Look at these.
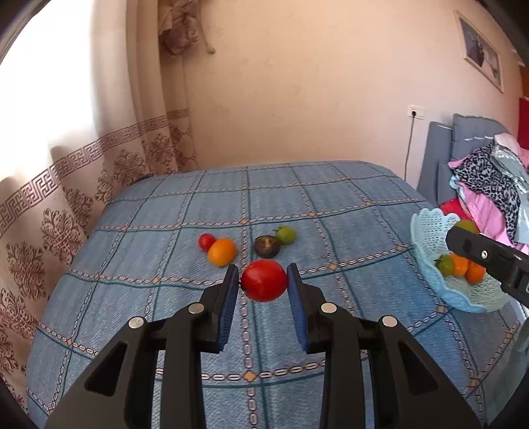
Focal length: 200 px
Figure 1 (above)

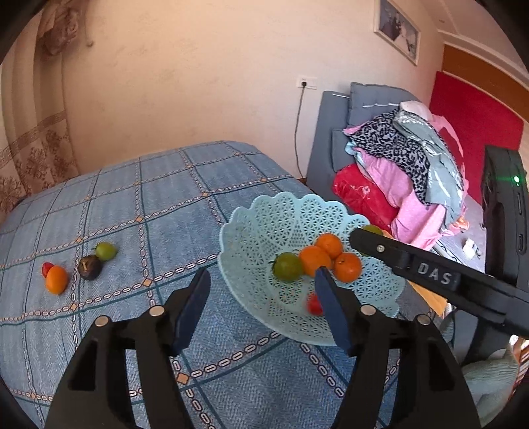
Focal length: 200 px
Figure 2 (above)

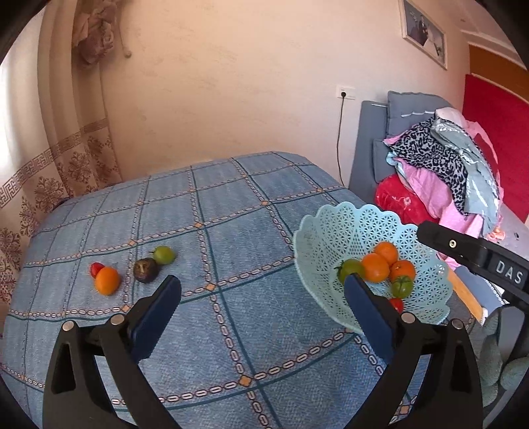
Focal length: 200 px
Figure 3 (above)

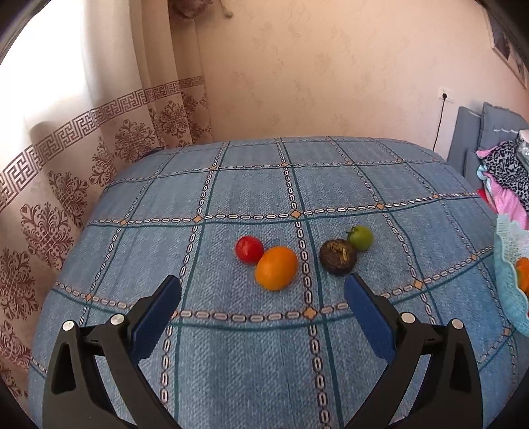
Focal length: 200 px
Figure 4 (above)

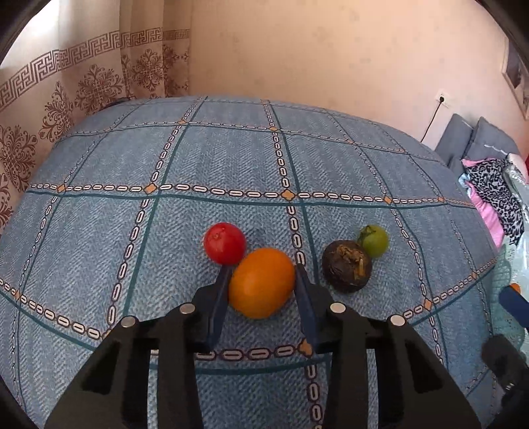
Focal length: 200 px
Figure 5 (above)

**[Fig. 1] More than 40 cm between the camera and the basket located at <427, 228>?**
No.

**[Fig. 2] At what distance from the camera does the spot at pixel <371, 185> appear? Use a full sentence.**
The photo places the spot at pixel <371, 185> at a depth of 122.0 cm.

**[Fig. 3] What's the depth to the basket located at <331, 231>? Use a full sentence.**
Looking through the camera, the basket located at <331, 231> is about 27.6 cm away.

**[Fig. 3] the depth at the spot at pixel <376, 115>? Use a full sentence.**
The spot at pixel <376, 115> has a depth from the camera of 121.3 cm.

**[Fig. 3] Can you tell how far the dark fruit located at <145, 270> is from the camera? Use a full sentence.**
As far as I can tell, the dark fruit located at <145, 270> is 23.7 cm from the camera.

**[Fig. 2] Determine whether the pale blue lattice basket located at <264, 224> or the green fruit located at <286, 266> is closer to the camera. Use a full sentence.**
The nearer to the camera, of the pale blue lattice basket located at <264, 224> and the green fruit located at <286, 266>, is the green fruit.

